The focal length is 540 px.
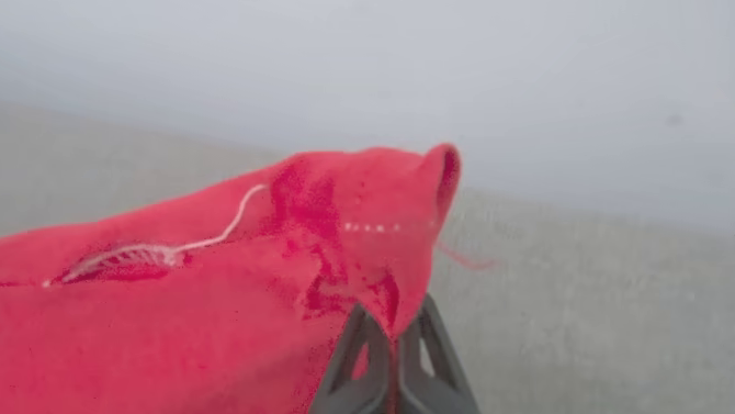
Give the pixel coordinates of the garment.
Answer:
(7, 390)

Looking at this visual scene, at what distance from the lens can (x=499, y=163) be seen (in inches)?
18.54

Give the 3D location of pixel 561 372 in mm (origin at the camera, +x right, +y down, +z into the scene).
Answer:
(85, 73, 235)

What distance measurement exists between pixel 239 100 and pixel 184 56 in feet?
0.184

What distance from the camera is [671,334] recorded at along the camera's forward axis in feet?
0.805

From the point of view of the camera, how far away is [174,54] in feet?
1.463

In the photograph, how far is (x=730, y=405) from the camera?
228 mm

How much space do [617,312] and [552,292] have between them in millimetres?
31

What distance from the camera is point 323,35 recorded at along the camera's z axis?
401mm

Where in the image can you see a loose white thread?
[159, 250]

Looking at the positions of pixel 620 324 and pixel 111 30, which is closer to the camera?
pixel 620 324

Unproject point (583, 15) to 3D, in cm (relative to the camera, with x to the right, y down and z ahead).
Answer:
(13.9, -12.4, 34.6)

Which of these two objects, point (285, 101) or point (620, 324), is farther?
point (285, 101)

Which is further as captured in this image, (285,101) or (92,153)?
(285,101)

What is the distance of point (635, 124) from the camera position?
0.411 meters

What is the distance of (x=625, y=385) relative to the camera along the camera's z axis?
233mm

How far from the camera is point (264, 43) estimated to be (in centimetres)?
41.7

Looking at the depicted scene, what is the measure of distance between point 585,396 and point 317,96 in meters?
0.313

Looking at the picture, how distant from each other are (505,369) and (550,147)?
10.37 inches
